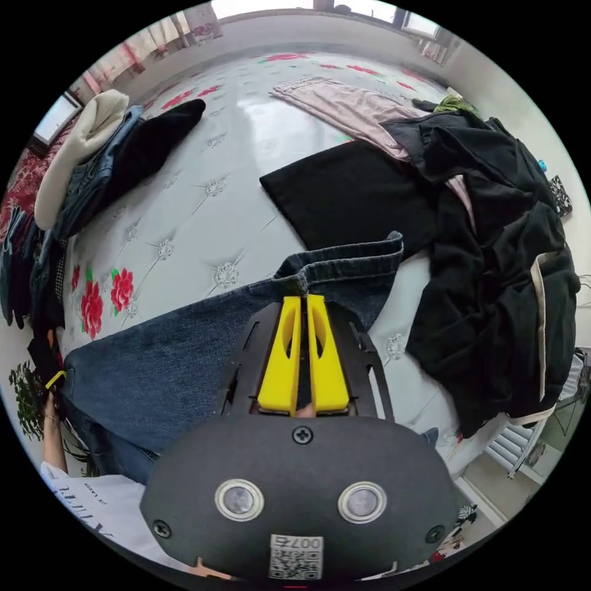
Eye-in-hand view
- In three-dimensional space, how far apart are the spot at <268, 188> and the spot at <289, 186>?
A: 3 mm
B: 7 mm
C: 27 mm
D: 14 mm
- C
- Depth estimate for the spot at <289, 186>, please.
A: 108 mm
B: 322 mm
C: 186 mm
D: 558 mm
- C
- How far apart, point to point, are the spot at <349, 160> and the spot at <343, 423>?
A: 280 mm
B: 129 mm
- A
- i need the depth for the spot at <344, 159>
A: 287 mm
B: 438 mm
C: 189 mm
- C
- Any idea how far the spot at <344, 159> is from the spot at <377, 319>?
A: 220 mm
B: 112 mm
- A
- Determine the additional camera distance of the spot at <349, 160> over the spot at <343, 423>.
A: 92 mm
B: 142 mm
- B
